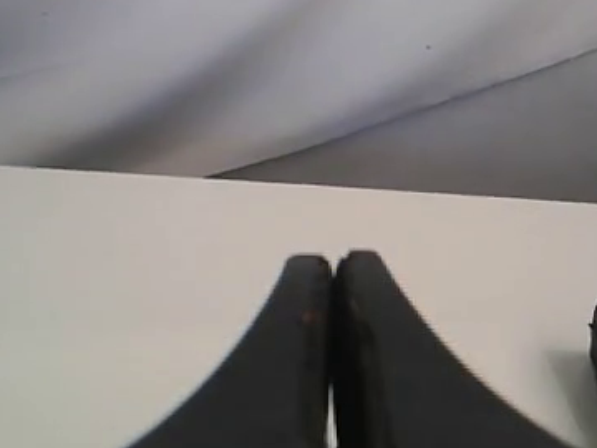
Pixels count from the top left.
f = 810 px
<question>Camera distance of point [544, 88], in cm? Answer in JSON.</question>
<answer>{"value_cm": 95.4}</answer>
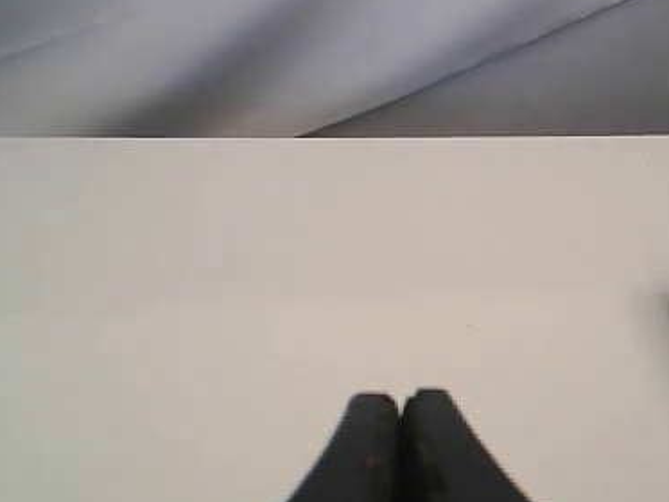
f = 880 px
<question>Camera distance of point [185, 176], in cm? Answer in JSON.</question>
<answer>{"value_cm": 63.6}</answer>
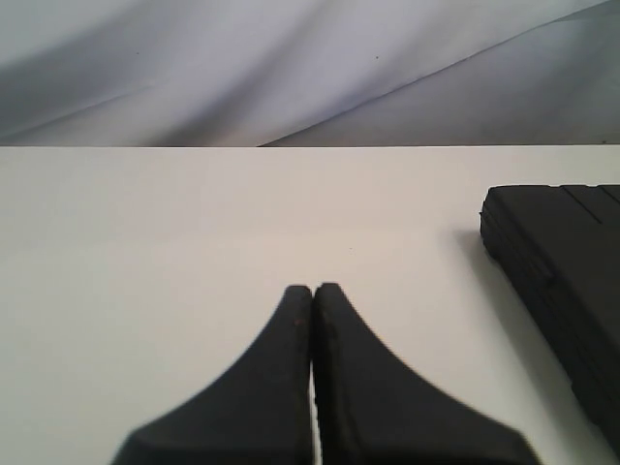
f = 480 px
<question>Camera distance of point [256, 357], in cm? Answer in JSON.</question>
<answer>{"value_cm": 8.0}</answer>
